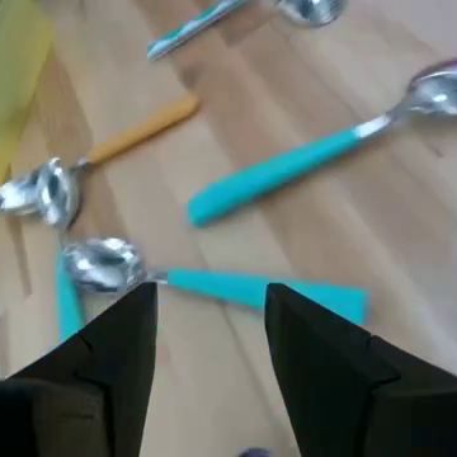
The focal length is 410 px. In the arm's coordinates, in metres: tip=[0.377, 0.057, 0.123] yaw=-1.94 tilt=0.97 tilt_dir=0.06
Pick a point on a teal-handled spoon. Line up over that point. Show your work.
Teal-handled spoon: at (206, 279)
Where the gripper would land: (320, 366)
Offset right in the image ≈ -0.053 m
Offset up in the image ≈ 0.050 m
Image right, in the arm's axes = (cos(yaw), sin(yaw)) = (cos(-1.94), sin(-1.94)) = (-0.361, -0.933)
Image up, in the arm's axes = (-sin(yaw), cos(yaw)) = (0.933, -0.361)
Move = offset right · image right + offset up · image up = -0.053 · (-0.361, -0.933) + 0.050 · (0.933, -0.361) = (0.066, 0.031) m
Target = tip + move = (0.377, 0.057) + (0.066, 0.031) = (0.443, 0.088) m
Distance to move = √(0.066² + 0.031²) = 0.073 m
Lined up before the move (within 0.02 m)? 0.073 ≥ 0.02, so no
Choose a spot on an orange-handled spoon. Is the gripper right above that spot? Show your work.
Orange-handled spoon: at (92, 159)
Where the gripper would land: (320, 366)
Offset right in the image ≈ -0.147 m
Offset up in the image ≈ 0.168 m
Image right, in the arm's axes = (cos(yaw), sin(yaw)) = (cos(-1.94), sin(-1.94)) = (-0.361, -0.933)
Image up, in the arm's axes = (-sin(yaw), cos(yaw)) = (0.933, -0.361)
Move = offset right · image right + offset up · image up = -0.147 · (-0.361, -0.933) + 0.168 · (0.933, -0.361) = (0.210, 0.077) m
Target = tip + move = (0.377, 0.057) + (0.210, 0.077) = (0.587, 0.134) m
Distance to move = √(0.210² + 0.077²) = 0.224 m
Lined up (within 0.02 m)? 0.224 ≥ 0.02, so no
